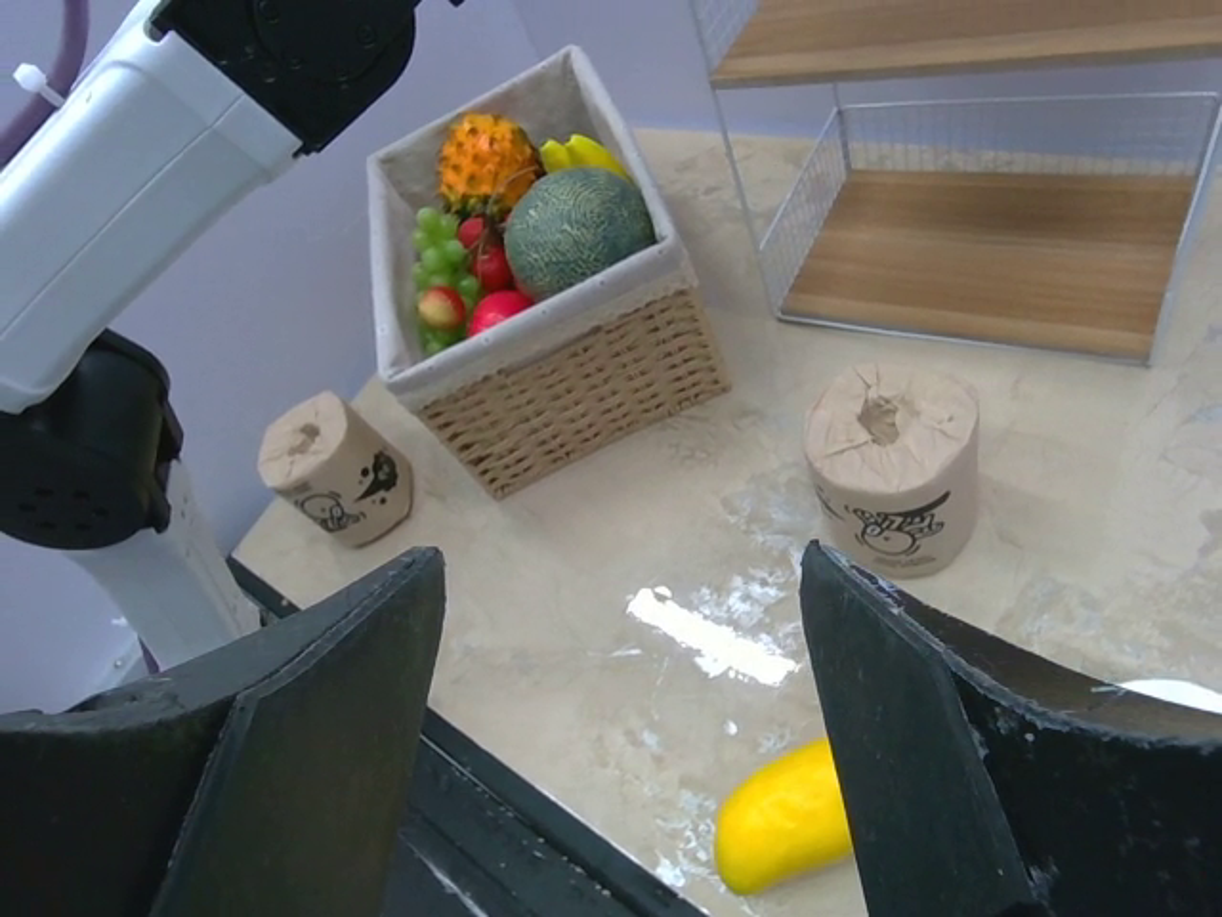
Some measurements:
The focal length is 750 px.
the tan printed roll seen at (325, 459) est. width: 9.8 centimeters
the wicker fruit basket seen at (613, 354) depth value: 60.9 centimeters
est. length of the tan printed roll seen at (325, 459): 14.7 centimeters
